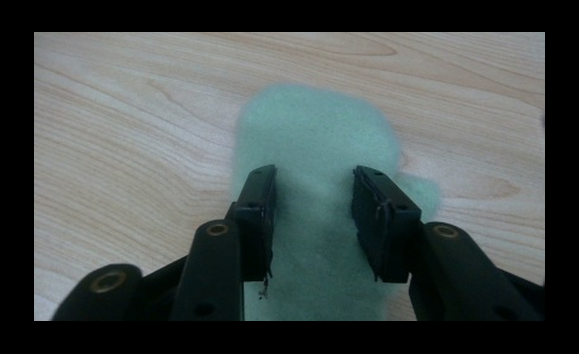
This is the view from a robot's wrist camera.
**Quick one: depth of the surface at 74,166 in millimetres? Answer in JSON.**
{"estimate_mm": 125}

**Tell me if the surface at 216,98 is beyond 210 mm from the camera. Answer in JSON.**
{"estimate": false}

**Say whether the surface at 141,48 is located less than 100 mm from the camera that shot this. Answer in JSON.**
{"estimate": false}

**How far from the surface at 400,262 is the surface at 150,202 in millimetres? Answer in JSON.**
{"estimate_mm": 106}

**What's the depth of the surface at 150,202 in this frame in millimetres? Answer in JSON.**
{"estimate_mm": 119}

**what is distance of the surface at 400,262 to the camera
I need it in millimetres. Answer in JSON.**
{"estimate_mm": 69}

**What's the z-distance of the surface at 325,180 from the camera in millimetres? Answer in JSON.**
{"estimate_mm": 97}

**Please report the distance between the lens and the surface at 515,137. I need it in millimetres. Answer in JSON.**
{"estimate_mm": 128}

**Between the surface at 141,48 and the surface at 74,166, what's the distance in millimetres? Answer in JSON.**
{"estimate_mm": 74}

